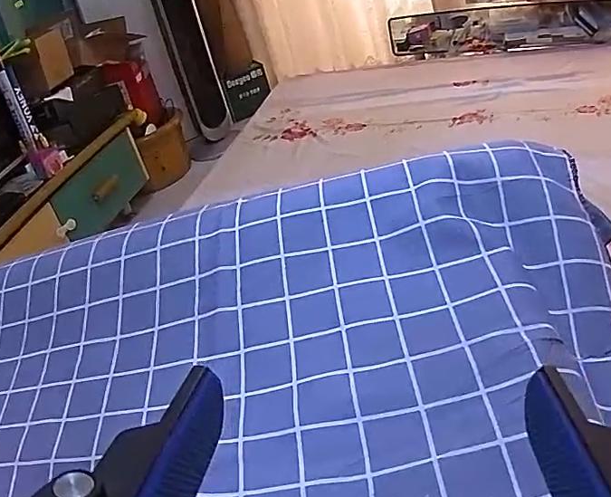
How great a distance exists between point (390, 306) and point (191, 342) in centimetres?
10.6

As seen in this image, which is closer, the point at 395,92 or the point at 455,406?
the point at 455,406

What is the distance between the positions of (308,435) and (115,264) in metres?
0.182

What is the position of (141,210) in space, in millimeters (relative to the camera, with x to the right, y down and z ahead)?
(-643, -145, 2115)

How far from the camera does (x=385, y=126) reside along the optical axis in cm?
175.0

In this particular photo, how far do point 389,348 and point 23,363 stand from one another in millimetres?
227

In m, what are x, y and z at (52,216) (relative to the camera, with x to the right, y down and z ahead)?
(-0.831, -0.098, 1.686)

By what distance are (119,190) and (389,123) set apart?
1023 mm

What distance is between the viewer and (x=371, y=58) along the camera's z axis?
2607 mm

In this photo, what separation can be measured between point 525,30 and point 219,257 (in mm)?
2177

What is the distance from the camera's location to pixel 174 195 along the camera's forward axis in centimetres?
215.2

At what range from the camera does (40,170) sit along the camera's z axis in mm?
1721

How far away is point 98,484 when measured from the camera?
7.6cm

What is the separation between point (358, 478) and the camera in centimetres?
19.9

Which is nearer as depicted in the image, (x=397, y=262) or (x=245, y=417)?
(x=245, y=417)

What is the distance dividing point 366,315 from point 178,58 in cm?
220.7

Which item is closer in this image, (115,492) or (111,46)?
(115,492)

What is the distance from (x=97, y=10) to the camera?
2195 mm

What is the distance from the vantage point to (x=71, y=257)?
356 mm

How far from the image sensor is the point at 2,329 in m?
0.338

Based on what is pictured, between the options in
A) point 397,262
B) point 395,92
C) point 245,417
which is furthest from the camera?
point 395,92

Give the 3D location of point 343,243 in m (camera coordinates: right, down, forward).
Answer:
(0.021, -0.003, 0.303)

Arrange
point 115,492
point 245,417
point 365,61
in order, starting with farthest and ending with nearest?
point 365,61, point 245,417, point 115,492
